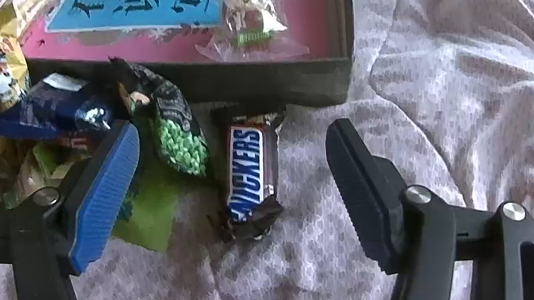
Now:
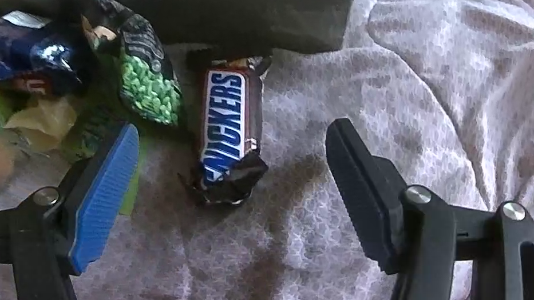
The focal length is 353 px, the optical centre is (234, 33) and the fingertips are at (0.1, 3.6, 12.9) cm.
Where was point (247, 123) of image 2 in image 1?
[265, 172]
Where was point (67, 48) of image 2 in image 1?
[106, 111]
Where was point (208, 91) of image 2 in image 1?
[230, 145]
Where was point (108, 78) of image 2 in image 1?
[144, 136]
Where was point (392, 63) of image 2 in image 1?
[391, 113]
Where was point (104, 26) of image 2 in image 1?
[139, 92]
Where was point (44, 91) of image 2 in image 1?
[86, 148]
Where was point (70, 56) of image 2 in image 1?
[110, 118]
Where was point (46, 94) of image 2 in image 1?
[88, 150]
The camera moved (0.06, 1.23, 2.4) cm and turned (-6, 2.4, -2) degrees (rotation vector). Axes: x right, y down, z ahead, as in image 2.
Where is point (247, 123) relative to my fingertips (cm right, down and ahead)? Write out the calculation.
Same point in image 1: (265, 172)
Lens distortion: small
With the camera's turn undone = (265, 172) rotated by (6, -2.4, 2) degrees = (245, 131)
Parallax in y = 131 − 123 = 8 px, too small to triangulate
Estimated depth ≈ 12.8 cm
Right of the camera = (x − centre x) × depth / focal length = (247 − 234) × 12.8 / 353 = 0.5 cm
Down from the camera = (y − centre y) × depth / focal length = (123 − 33) × 12.8 / 353 = 3.3 cm
From the fingertips = (right, down, depth) − fingertips = (0.5, 3.3, 12.8) − (0.1, 3.6, 12.9) = (0.4, -0.3, -0.1) cm
Would closing now pinch that exact spot? yes
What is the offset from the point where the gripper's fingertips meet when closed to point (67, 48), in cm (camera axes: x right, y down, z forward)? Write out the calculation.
Same point in image 1: (106, 111)
Lens distortion: too large to triangulate
Estimated depth ≈ 13.8 cm
Right of the camera ≈ -7.1 cm
Down from the camera ≈ 0.6 cm
From the fingertips = (right, down, depth) − fingertips = (-7.1, 0.6, 13.8) − (0.1, 3.6, 12.9) = (-7.2, -3.0, 0.9) cm
Would closing now pinch that exact spot? no
